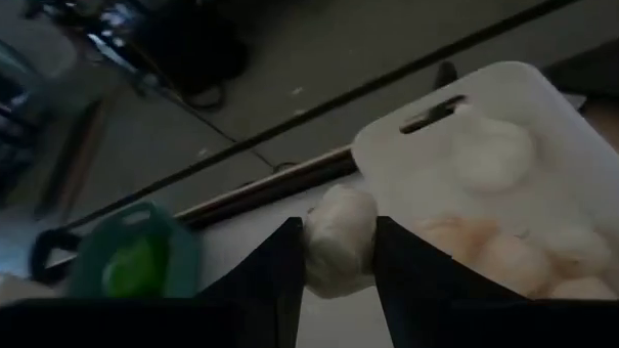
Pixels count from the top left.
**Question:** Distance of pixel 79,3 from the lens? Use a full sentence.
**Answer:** The camera is separated from pixel 79,3 by 261 centimetres.

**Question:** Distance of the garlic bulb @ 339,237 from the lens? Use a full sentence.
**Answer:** The camera is separated from the garlic bulb @ 339,237 by 9 centimetres.

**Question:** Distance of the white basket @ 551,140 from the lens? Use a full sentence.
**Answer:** The camera is separated from the white basket @ 551,140 by 21 centimetres.

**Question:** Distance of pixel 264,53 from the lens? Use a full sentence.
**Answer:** The camera is separated from pixel 264,53 by 215 centimetres.

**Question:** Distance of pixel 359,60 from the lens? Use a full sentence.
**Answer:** The camera is separated from pixel 359,60 by 168 centimetres.

